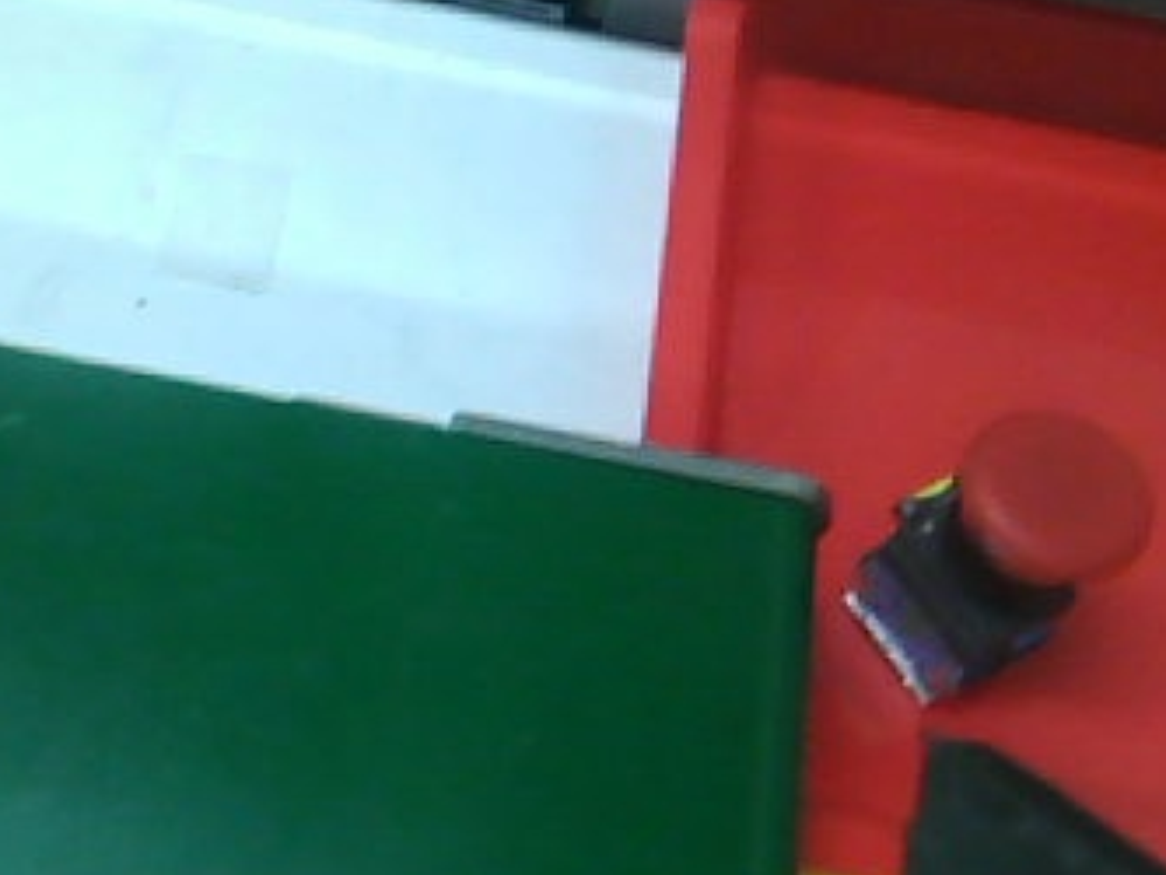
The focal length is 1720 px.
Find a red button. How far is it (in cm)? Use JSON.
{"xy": [1010, 544], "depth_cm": 34.2}
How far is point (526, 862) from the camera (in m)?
0.314
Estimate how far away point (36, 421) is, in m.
0.346
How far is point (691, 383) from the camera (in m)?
0.402
